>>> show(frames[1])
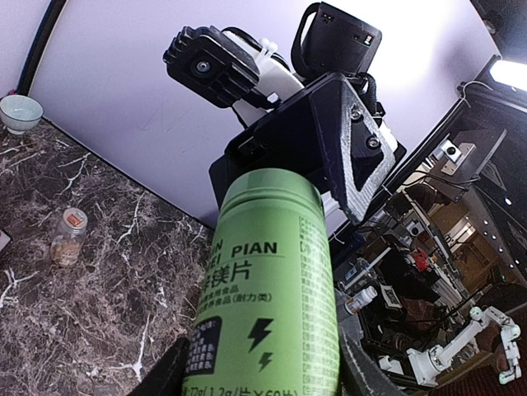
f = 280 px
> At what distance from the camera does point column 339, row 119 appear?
approx. 132 millimetres
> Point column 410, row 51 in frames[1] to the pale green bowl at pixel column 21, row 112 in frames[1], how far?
approx. 931 millimetres
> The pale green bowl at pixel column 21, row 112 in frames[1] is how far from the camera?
approx. 459 millimetres
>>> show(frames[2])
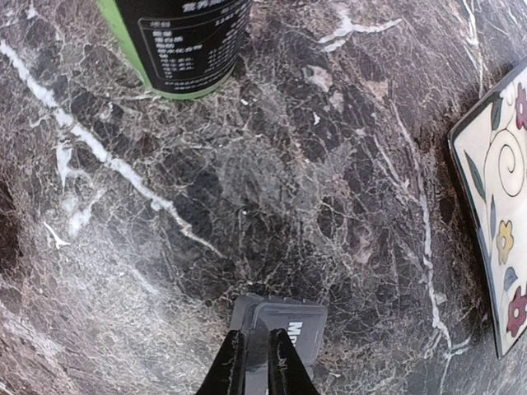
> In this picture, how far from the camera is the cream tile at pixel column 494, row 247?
approx. 142 millimetres
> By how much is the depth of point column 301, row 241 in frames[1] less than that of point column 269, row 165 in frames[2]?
33 millimetres
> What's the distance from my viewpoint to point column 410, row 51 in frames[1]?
approx. 559 millimetres
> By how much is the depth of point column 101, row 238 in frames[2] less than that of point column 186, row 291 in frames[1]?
401 millimetres
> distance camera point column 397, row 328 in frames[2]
approx. 144 millimetres
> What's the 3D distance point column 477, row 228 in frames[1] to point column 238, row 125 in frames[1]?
approx. 5418 millimetres
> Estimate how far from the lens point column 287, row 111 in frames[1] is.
approx. 169 millimetres
